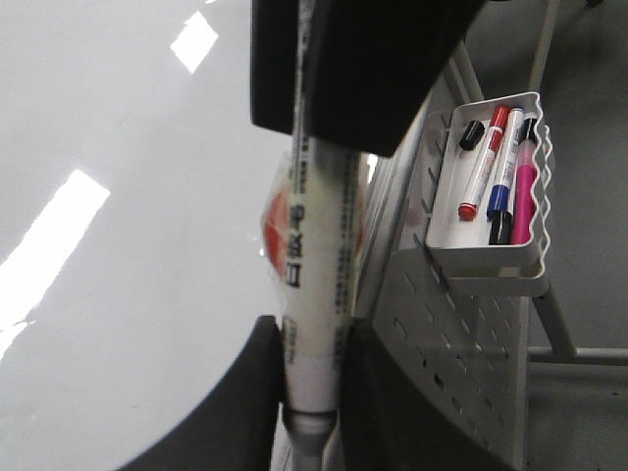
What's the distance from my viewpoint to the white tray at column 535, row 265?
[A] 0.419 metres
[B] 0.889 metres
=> A
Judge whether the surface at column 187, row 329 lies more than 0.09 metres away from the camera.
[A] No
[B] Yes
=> B
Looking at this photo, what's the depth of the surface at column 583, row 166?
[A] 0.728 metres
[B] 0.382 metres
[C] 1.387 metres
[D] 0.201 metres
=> C
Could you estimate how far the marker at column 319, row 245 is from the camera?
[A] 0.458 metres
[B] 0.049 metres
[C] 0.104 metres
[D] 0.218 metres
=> C
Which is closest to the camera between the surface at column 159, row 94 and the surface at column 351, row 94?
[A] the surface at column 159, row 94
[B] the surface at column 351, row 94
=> B
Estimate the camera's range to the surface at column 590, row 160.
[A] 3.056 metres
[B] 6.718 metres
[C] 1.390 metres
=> C
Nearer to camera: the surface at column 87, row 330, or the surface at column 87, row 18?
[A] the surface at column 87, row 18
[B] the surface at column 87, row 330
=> B
